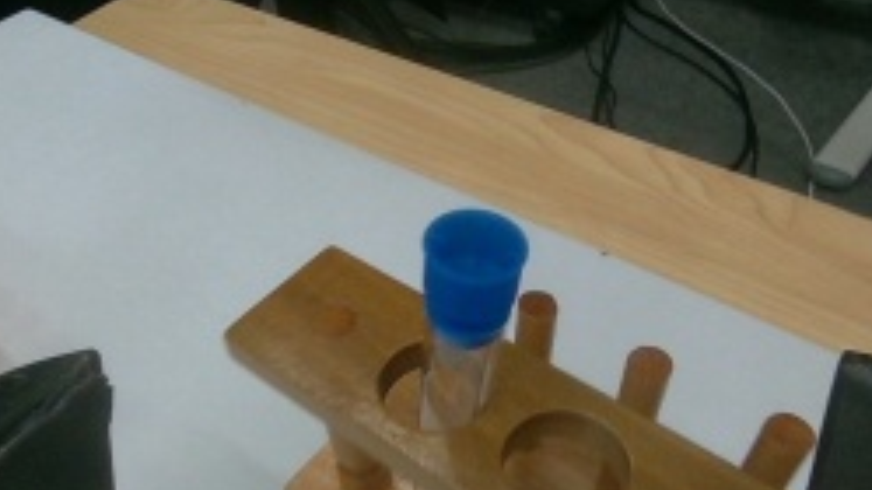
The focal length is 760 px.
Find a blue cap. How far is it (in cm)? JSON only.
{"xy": [471, 239], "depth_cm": 11.9}
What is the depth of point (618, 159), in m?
0.356
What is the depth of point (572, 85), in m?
1.476
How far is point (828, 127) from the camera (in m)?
1.315
